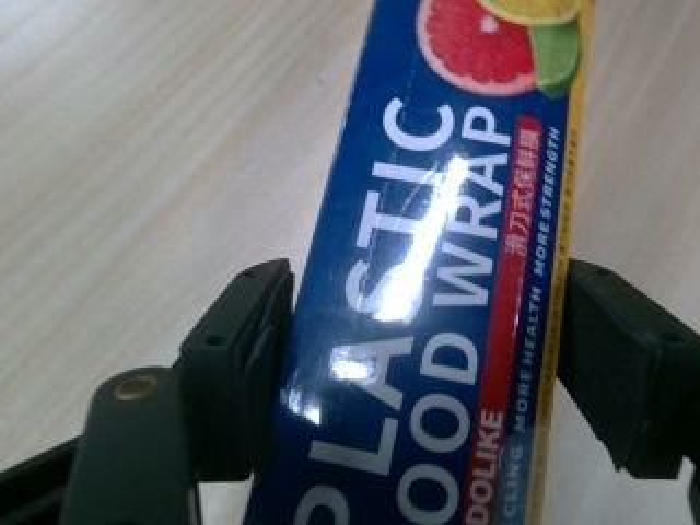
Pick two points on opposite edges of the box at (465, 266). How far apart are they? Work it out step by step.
Real size ≈ 4.3 cm
Edges: (312, 250), (562, 277)
Apparent size = √((562 − 312)² + (277 − 250)²) = 251 px
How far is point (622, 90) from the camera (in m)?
0.164
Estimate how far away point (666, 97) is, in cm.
16.5
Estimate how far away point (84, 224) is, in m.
0.137
